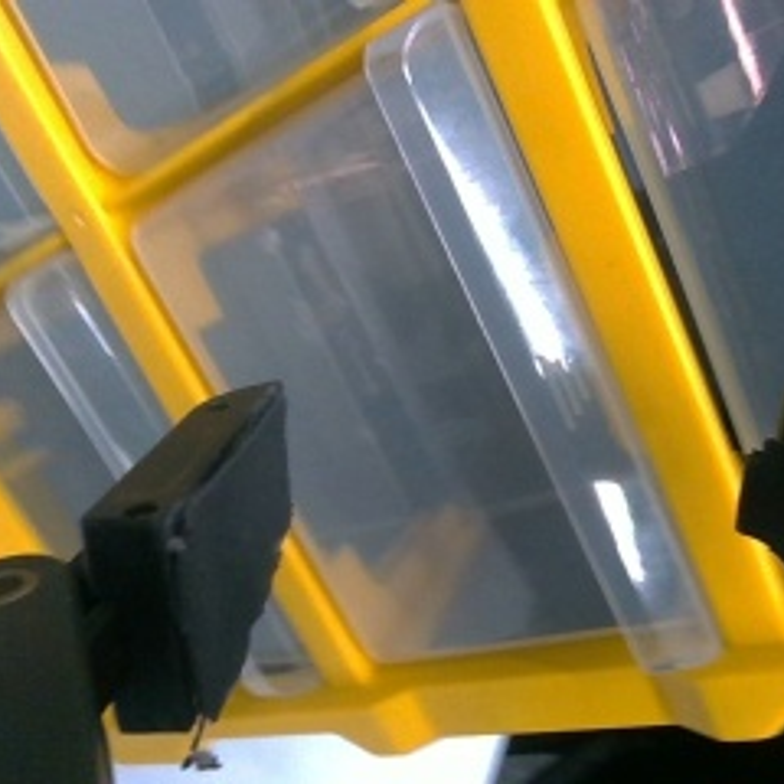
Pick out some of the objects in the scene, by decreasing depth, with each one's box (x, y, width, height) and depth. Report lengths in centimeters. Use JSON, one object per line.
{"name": "clear plastic drawer", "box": [134, 7, 581, 663], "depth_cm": 13.8}
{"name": "clear plastic drawer", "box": [16, 0, 379, 170], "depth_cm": 13.0}

